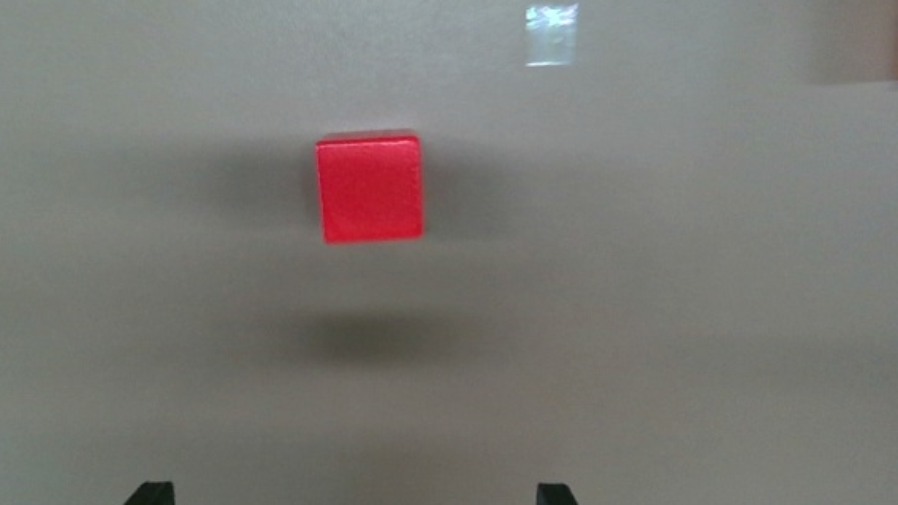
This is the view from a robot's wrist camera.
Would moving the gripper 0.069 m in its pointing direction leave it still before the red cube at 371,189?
yep
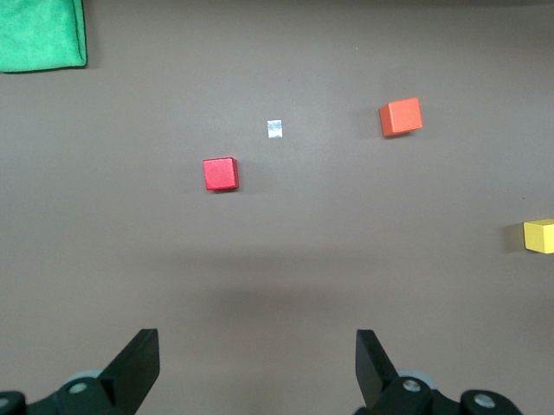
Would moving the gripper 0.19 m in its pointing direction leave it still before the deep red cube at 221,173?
yep
